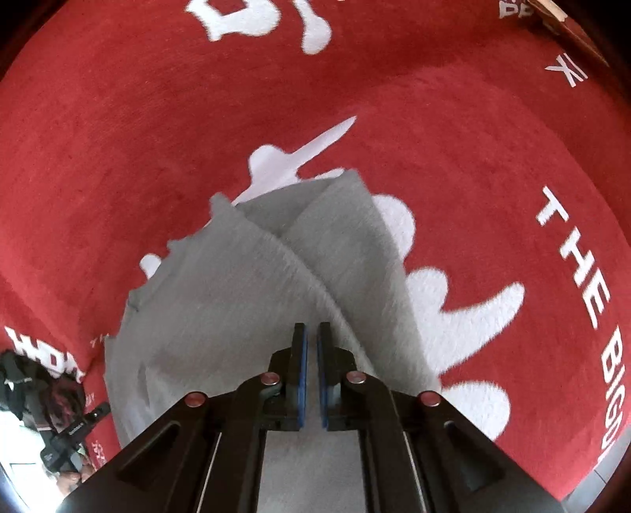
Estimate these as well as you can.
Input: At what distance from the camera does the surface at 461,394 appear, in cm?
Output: approx. 10.3 centimeters
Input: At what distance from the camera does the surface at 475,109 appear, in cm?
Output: approx. 13.9 centimeters
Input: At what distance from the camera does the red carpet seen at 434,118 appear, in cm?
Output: approx. 15.4 centimeters
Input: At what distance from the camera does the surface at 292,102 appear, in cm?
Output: approx. 20.3 centimeters
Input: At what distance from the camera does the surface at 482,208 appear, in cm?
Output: approx. 12.4 centimeters
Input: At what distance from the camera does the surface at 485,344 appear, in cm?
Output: approx. 10.5 centimeters
